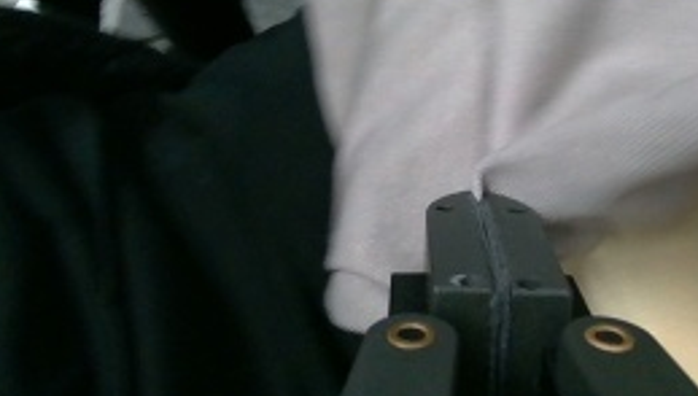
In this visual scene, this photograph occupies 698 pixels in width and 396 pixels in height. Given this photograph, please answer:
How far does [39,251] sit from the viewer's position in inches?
9.04

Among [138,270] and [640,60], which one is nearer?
[640,60]

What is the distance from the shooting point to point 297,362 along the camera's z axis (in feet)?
0.724

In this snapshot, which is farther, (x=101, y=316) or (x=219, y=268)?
(x=219, y=268)

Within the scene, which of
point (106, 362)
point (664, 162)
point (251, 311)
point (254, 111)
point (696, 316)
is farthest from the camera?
point (254, 111)

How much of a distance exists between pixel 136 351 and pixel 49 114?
0.131 metres

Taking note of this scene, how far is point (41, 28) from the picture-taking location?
27.8 cm

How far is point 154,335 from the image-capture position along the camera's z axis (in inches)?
8.51

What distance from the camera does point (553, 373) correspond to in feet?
0.232

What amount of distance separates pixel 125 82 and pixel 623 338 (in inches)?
11.75

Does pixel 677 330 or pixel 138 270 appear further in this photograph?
pixel 138 270

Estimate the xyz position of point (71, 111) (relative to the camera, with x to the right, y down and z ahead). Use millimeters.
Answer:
(-127, -40, 285)

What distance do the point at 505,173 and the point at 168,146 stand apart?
0.192 m

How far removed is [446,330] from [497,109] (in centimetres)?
10.2

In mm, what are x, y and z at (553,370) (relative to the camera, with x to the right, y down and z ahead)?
(26, 22, 71)

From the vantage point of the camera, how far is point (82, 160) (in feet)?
0.861

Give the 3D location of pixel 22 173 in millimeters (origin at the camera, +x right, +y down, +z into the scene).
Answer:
(-129, -10, 250)

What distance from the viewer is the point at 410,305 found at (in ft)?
0.289

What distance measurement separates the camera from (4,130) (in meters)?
0.268

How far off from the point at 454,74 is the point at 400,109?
0.019 metres

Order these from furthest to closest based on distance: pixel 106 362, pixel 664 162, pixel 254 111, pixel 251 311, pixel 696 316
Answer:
pixel 254 111 > pixel 251 311 > pixel 106 362 > pixel 696 316 > pixel 664 162

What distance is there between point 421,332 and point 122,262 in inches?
7.44

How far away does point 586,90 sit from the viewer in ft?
0.506
